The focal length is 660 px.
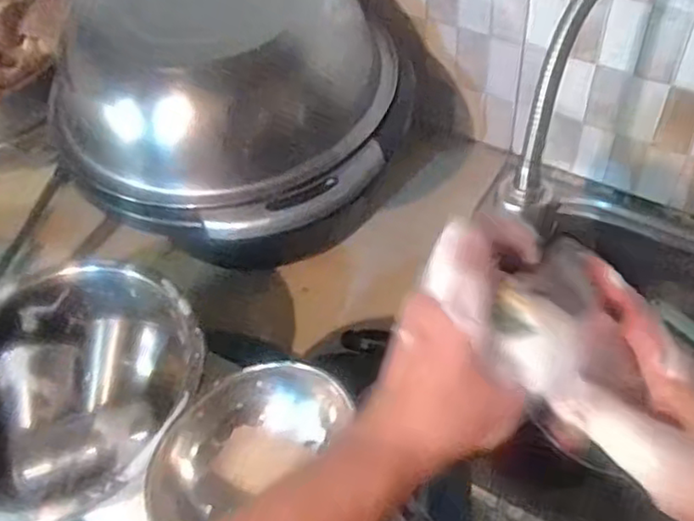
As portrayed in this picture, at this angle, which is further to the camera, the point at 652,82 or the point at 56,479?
the point at 652,82

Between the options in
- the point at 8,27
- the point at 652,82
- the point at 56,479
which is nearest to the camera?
the point at 56,479

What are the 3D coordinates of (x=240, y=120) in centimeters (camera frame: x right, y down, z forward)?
(-9.5, -12.9, 62.2)

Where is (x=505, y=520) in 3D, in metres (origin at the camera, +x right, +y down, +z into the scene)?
(0.134, 0.217, 0.536)

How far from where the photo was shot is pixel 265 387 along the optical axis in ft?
1.792

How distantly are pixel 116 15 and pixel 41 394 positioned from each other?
0.338 m

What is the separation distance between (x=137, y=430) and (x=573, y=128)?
0.530 metres

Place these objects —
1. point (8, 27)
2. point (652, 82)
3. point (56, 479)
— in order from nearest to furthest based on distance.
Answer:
point (56, 479) < point (652, 82) < point (8, 27)

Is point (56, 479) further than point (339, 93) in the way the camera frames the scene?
No

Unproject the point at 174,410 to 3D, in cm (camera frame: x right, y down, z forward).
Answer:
(-13.4, 11.9, 53.8)

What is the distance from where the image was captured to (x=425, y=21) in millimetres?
719

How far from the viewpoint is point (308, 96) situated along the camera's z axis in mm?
624

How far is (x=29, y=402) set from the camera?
0.605m

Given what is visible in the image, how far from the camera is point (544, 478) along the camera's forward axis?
2.313 feet

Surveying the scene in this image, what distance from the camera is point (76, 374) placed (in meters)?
0.642

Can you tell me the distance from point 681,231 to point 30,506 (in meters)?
0.687

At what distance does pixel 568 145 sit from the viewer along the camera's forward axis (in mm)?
728

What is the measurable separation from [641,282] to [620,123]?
0.208 meters

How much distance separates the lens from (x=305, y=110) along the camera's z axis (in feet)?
2.078

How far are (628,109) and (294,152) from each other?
0.339m

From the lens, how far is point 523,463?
0.718 m

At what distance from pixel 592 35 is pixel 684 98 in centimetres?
10.6
